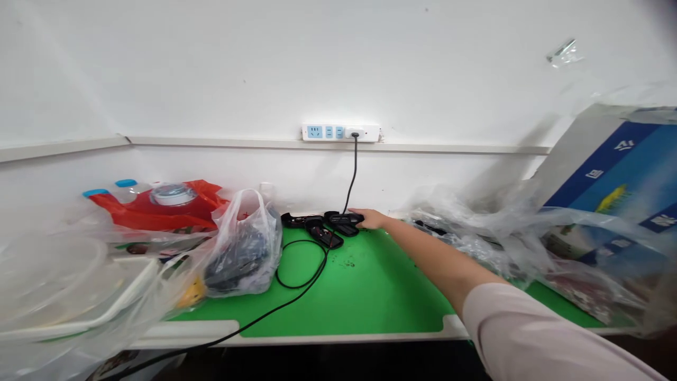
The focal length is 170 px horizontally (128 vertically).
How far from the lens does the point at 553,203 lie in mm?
446

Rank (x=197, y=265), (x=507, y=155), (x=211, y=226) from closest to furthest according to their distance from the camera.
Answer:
(x=197, y=265) → (x=211, y=226) → (x=507, y=155)

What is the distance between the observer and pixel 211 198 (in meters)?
0.39

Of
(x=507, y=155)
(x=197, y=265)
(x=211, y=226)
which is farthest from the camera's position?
(x=507, y=155)

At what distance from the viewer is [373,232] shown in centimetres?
53.9

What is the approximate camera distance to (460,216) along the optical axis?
1.483ft

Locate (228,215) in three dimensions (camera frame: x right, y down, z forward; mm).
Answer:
(-231, 68, 340)

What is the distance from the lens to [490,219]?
436 millimetres

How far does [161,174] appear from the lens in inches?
21.04

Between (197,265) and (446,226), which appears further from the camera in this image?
(446,226)

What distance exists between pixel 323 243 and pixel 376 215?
0.598 ft

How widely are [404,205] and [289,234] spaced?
1.319ft

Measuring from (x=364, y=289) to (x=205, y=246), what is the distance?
371 mm

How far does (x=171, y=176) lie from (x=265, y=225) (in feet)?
1.38

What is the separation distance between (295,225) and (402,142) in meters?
0.46

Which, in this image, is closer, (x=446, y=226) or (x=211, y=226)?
(x=211, y=226)

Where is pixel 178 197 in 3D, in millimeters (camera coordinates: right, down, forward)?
(-380, 21, 387)

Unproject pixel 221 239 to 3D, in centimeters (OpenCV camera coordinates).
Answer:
(-23.4, 12.4, 32.1)

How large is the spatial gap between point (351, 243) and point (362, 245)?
0.03 metres

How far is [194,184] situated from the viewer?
0.40 m

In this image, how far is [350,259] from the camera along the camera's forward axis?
0.43 meters

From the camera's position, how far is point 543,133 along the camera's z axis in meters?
0.45
